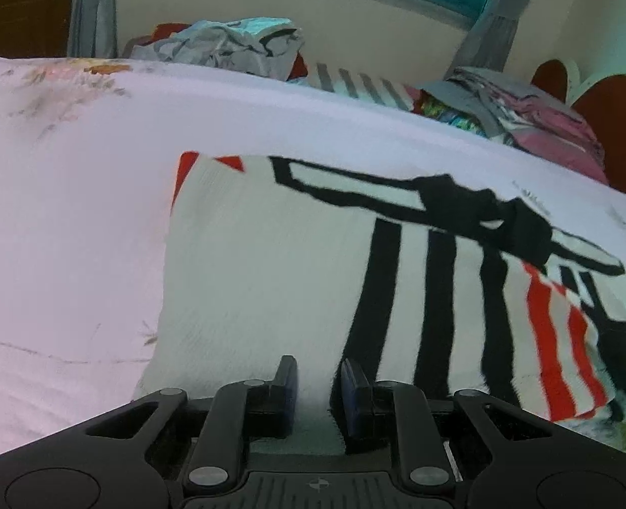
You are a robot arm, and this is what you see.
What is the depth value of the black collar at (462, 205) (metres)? 0.307 metres
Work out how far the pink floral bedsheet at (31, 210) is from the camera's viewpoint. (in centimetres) 19.7 centimetres
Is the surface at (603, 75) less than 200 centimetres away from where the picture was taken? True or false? True
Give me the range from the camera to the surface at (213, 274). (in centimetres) 18.4 centimetres
